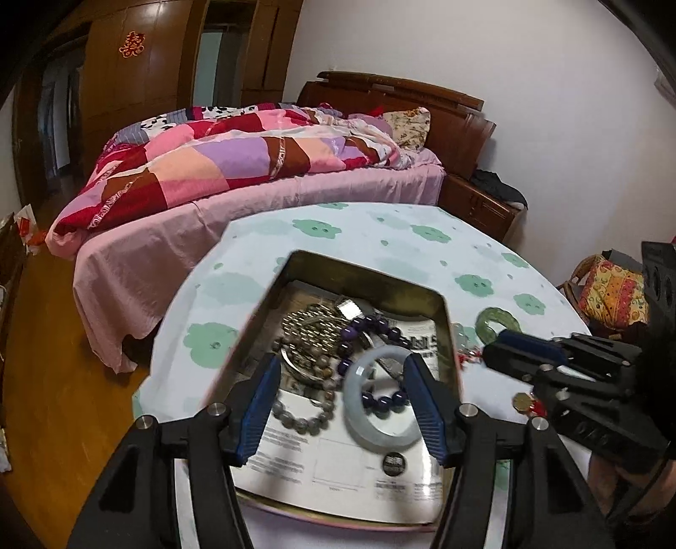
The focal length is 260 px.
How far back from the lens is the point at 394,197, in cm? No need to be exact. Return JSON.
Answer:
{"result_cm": 123}
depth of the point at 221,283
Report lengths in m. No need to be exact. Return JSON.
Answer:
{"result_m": 0.24}
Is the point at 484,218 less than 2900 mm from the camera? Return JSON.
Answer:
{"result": true}
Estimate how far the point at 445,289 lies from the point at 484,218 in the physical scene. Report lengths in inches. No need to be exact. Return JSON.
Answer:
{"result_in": 55}
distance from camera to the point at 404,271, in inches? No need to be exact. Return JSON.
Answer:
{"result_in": 12}
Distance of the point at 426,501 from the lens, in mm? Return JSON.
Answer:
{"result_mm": 121}
